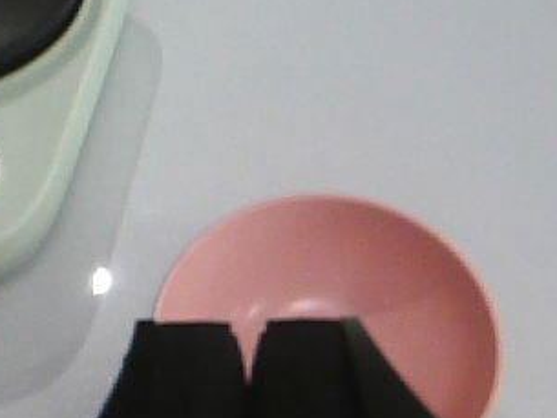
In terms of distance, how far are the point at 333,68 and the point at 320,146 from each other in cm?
6.2

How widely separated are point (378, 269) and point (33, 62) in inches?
7.76

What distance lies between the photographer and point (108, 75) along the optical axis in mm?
519

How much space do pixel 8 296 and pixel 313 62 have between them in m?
0.220

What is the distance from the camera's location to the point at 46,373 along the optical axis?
0.406 meters

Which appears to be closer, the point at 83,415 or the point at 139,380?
the point at 139,380

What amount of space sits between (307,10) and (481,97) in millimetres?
122

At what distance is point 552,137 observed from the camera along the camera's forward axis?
492 millimetres

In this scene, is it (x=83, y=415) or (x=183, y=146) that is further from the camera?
(x=183, y=146)

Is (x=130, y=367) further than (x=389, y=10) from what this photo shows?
No

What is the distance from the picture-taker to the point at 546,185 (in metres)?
0.472

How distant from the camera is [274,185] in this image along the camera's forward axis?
47.1cm

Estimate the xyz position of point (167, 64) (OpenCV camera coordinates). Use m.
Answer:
(-0.066, -0.085, 0.524)

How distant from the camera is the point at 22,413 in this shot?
1.297 feet

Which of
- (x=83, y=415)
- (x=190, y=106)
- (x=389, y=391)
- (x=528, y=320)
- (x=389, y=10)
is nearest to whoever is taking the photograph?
(x=389, y=391)

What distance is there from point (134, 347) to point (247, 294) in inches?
11.56

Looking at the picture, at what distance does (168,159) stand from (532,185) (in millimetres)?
190

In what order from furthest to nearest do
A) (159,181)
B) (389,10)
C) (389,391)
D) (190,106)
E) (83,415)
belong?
(389,10) > (190,106) > (159,181) > (83,415) > (389,391)

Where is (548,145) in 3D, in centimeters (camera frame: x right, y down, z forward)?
(14.4, -3.5, 48.8)

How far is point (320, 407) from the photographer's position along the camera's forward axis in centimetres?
9.8

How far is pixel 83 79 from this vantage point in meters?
0.435

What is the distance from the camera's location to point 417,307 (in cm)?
39.1

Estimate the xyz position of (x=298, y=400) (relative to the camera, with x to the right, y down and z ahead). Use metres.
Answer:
(0.002, 0.021, 0.099)
